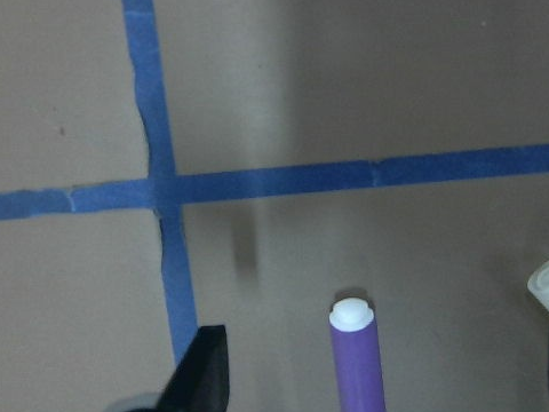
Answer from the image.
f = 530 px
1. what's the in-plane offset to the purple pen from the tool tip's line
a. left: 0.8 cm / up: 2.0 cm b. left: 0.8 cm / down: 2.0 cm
b.
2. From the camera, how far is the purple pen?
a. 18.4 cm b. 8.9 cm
a.
